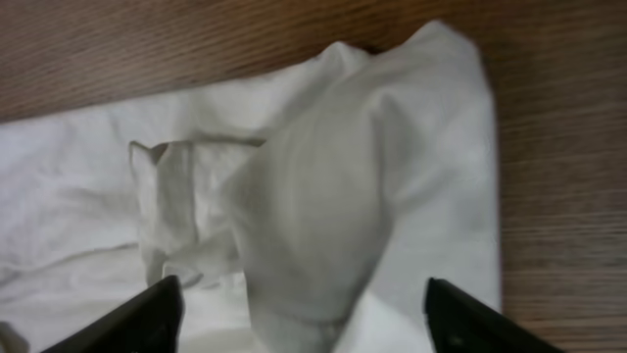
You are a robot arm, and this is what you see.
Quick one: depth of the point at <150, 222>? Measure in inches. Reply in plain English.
The camera is separated from the point at <150, 222> by 6.8 in.
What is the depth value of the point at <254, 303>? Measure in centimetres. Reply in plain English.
Along the camera's viewing axis, the point at <254, 303> is 17.0 cm out.
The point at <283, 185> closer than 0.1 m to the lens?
No.
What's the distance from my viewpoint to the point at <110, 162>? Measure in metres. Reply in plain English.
Relative to the camera, the point at <110, 162> sits at a depth of 0.173 m.
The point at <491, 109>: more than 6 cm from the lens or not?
Yes.
